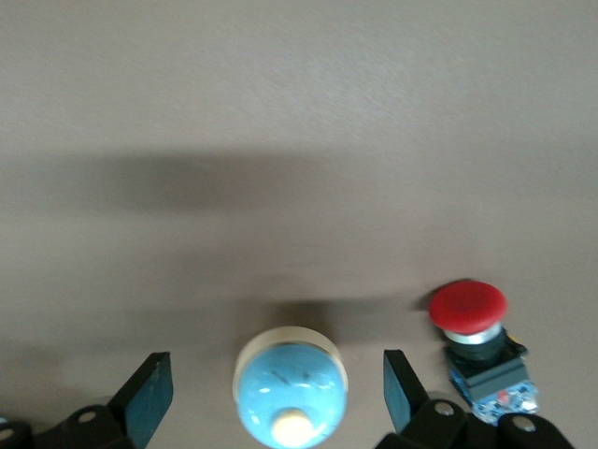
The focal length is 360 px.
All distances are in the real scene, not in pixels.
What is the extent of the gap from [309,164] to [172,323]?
0.115 m

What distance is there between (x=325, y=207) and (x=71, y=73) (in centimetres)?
13.5

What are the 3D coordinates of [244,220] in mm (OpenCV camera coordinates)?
(-29, -3, 188)

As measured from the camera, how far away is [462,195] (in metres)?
0.192

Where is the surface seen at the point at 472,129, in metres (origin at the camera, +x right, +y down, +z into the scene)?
(0.087, -0.049, 0.183)

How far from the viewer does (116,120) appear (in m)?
0.172

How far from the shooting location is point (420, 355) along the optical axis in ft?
0.703

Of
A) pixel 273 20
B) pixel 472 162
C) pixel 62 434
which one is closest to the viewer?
pixel 62 434

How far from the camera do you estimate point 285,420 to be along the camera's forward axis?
0.584 ft

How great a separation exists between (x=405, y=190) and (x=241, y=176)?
0.278ft

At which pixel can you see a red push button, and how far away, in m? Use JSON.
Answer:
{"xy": [476, 340], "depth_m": 0.182}

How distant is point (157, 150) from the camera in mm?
176

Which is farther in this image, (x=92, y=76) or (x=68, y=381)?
(x=68, y=381)

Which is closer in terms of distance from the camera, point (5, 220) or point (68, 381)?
point (5, 220)

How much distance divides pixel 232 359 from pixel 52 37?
183 mm

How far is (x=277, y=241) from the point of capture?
0.192 meters

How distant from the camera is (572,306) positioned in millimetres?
212

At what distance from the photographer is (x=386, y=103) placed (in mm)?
178
